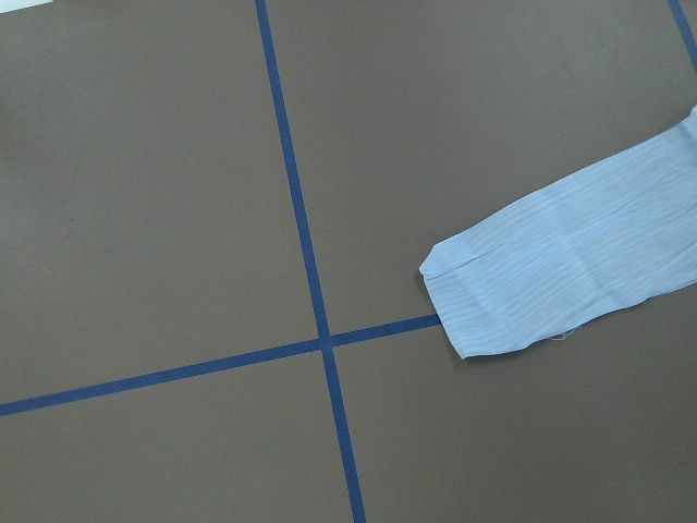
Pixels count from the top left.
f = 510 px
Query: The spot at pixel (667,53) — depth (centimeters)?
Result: 48.5 cm or so.
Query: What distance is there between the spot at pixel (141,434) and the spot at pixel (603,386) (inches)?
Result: Roughly 15.6 in in a straight line.
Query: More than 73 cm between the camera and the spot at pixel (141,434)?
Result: no
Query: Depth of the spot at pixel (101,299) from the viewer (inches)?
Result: Estimated at 18.0 in.
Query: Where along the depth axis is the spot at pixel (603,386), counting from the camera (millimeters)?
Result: That's 428 mm.
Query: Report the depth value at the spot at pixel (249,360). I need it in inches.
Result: I'd estimate 17.4 in.
